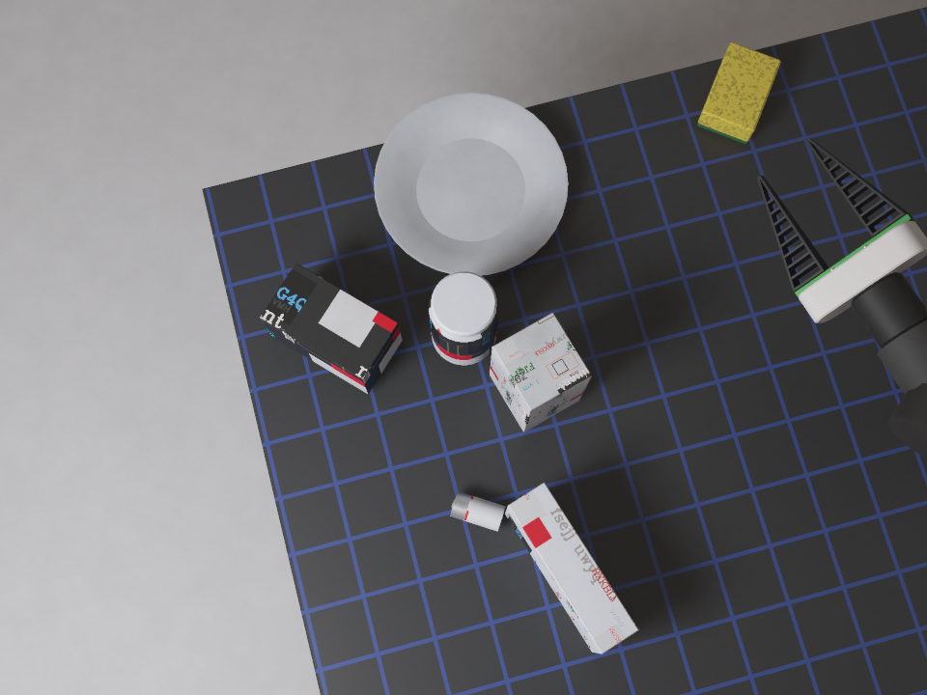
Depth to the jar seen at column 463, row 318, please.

It's 1.14 m away.

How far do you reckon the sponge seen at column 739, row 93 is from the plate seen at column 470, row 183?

Approximately 0.30 m.

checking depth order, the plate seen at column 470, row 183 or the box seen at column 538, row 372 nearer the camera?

The box, I think.

